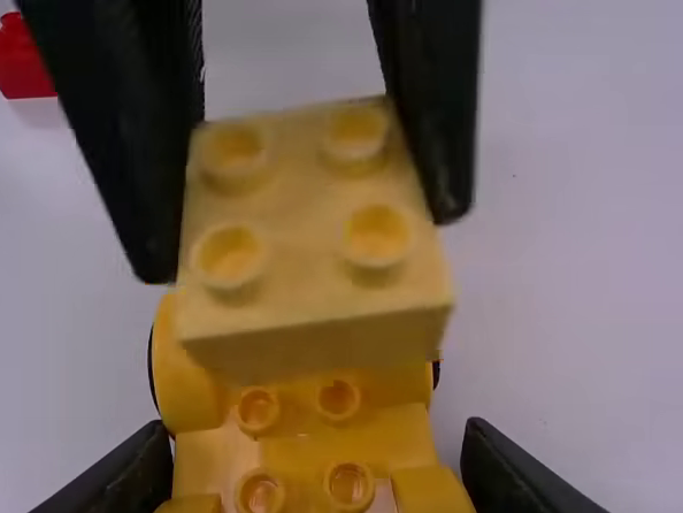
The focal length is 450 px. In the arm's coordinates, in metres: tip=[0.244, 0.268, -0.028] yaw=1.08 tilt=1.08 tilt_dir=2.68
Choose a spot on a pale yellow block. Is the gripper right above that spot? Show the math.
Pale yellow block: pixel (314, 273)
Where the gripper would land: (319, 446)
Offset right in the image: about 0.003 m
Offset up in the image: about 0.005 m
Image right, in the arm's axes = (cos(yaw), sin(yaw)) = (cos(1.08), sin(1.08)) = (0.471, 0.882)
Image up, in the arm's axes = (-sin(yaw), cos(yaw)) = (-0.882, 0.471)
Move = offset right * image right + offset up * image up = 0.003 * (0.471, 0.882) + 0.005 * (-0.882, 0.471) = (-0.003, 0.005) m
Goal = tip + move = (0.244, 0.268) + (-0.003, 0.005) = (0.241, 0.273) m
Distance to move = sqrt((-0.003)^2 + 0.005^2) = 0.006 m
Lined up (within 0.02 m)? 0.006 < 0.02, so yes
